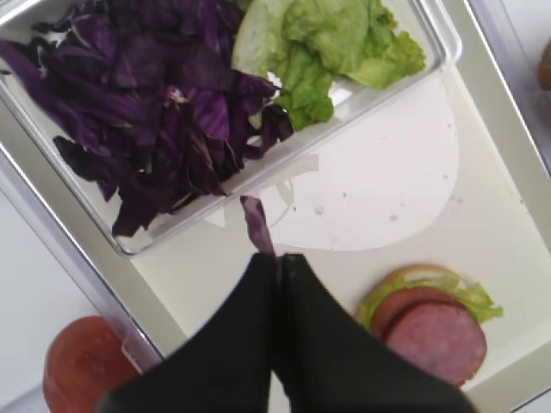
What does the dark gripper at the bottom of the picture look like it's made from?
It looks like it's made of black plastic or rubber.

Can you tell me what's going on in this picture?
A dark gripper is holding a strip of something purple above a cream-coloured surface. Nearby, a shallow container holds shredded purple vegetables and green leaves, and a small stack with greens and round pink slices sits at the lower right. A rounded red object is at the lower left.

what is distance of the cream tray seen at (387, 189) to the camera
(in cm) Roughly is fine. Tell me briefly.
Maybe 27 cm.

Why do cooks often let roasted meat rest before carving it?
Resting helps the meat hold on to its juices when it's cut.

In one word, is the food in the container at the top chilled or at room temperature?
Unknown

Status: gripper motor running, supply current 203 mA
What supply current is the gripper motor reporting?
203 mA

